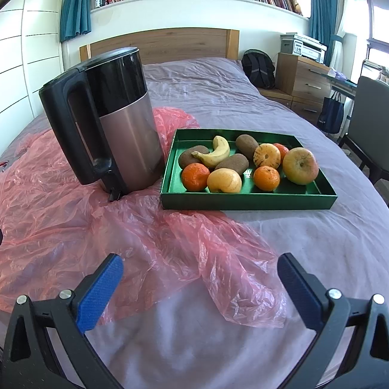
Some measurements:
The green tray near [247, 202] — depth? About 26.3cm.
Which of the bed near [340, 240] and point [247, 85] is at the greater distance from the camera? Point [247, 85].
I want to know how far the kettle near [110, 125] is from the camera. About 22.4cm.
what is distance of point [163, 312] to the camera About 15.9cm.
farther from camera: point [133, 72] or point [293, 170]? Point [293, 170].
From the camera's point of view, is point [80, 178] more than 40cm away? No.
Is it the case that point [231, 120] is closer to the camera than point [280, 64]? Yes.
